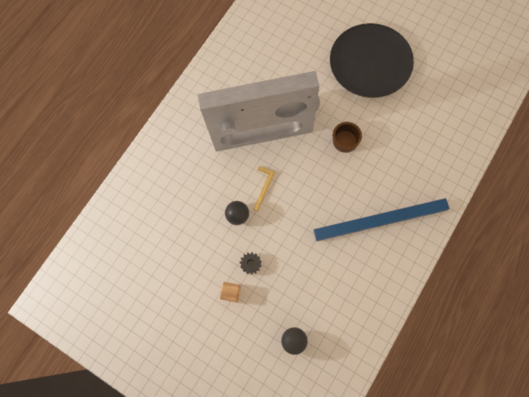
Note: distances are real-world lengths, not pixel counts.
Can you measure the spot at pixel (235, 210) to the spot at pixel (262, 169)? 4.0 inches.
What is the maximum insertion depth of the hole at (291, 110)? 0.3 inches.
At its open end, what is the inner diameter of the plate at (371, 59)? 6.1 inches.
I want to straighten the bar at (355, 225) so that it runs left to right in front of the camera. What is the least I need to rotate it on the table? 13°.
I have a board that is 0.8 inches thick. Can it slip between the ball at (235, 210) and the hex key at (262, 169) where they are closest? No.
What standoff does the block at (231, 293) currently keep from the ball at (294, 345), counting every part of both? 3.6 inches.
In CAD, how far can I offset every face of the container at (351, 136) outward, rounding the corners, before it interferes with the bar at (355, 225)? 4.8 inches.
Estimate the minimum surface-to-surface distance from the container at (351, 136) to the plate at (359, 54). 2.6 inches.
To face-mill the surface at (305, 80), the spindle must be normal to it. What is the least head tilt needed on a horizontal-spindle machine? 90°.
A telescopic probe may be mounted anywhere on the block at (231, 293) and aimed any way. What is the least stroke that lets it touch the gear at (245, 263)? 0.9 inches.
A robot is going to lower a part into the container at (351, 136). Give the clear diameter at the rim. 1.7 inches.
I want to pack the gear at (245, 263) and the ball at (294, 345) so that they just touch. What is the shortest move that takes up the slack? 4.2 inches.
